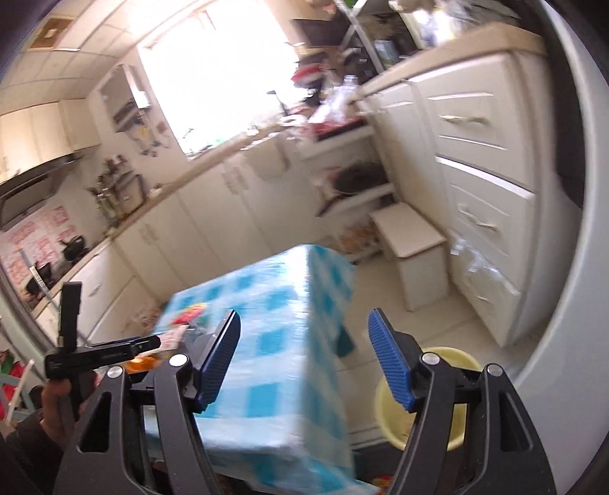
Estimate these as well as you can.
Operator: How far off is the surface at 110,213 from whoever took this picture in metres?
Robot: approx. 1.57 m
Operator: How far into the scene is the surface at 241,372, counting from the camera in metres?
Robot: approx. 0.34 m
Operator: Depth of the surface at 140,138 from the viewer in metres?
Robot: approx. 1.42 m
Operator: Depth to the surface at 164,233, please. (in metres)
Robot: approx. 1.34 m
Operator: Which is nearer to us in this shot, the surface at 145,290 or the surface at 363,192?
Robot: the surface at 363,192
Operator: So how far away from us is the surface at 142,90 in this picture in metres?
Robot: approx. 1.23 m
